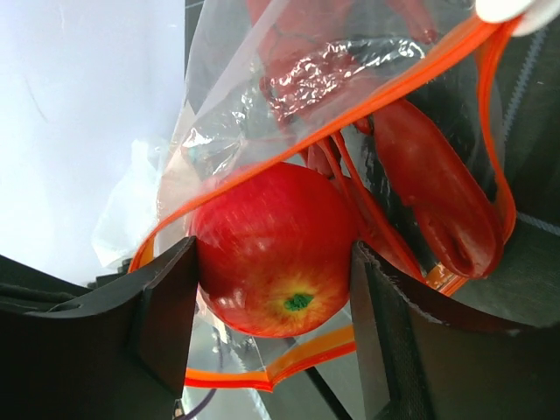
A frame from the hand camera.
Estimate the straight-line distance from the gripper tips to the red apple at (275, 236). Looks like 2.9 centimetres.
